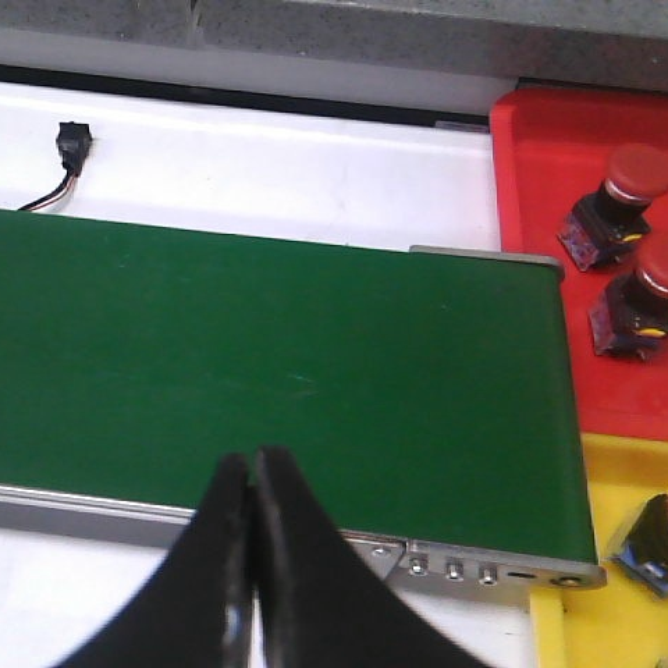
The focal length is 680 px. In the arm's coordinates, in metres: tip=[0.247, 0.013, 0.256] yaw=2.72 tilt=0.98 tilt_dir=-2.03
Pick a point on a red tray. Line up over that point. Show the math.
Red tray: pixel (533, 181)
Where the gripper would land: below the picture
Offset right in the picture ≈ 0.200 m
Offset up in the picture ≈ 0.307 m
Picture right, in the arm's axes = (cos(yaw), sin(yaw)) = (cos(2.72), sin(2.72)) = (-0.912, 0.409)
Picture up, in the arm's axes = (-sin(yaw), cos(yaw)) = (-0.409, -0.912)
Move = offset right * picture right + offset up * picture up = 0.200 * (-0.912, 0.409) + 0.307 * (-0.409, -0.912) = (-0.308, -0.198) m
New position = tip + move = (0.247, 0.013) + (-0.308, -0.198) = (-0.061, -0.185) m
Distance to move = sqrt((-0.308)^2 + (-0.198)^2) = 0.366 m
Lined up to begin with (within 0.02 m)? 0.366 >= 0.02, so no
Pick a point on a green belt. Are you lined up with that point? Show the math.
Green belt: pixel (183, 362)
Where the gripper would land: below the picture
Offset right in the picture ≈ -0.029 m
Offset up in the picture ≈ 0.129 m
Picture right, in the arm's axes = (cos(yaw), sin(yaw)) = (cos(2.72), sin(2.72)) = (-0.912, 0.409)
Picture up, in the arm's axes = (-sin(yaw), cos(yaw)) = (-0.409, -0.912)
Move = offset right * picture right + offset up * picture up = -0.029 * (-0.912, 0.409) + 0.129 * (-0.409, -0.912) = (-0.026, -0.130) m
New position = tip + move = (0.247, 0.013) + (-0.026, -0.130) = (0.221, -0.117) m
Distance to move = sqrt((-0.026)^2 + (-0.130)^2) = 0.133 m
Lined up (within 0.02 m)? 0.133 >= 0.02, so no
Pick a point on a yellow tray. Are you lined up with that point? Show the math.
Yellow tray: pixel (614, 480)
Where the gripper would land: below the picture
Offset right in the picture ≈ 0.191 m
Offset up in the picture ≈ 0.095 m
Picture right, in the arm's axes = (cos(yaw), sin(yaw)) = (cos(2.72), sin(2.72)) = (-0.912, 0.409)
Picture up, in the arm's axes = (-sin(yaw), cos(yaw)) = (-0.409, -0.912)
Move = offset right * picture right + offset up * picture up = 0.191 * (-0.912, 0.409) + 0.095 * (-0.409, -0.912) = (-0.213, -0.009) m
New position = tip + move = (0.247, 0.013) + (-0.213, -0.009) = (0.034, 0.004) m
Distance to move = sqrt((-0.213)^2 + (-0.009)^2) = 0.213 m
Lined up (within 0.02 m)? 0.213 >= 0.02, so no
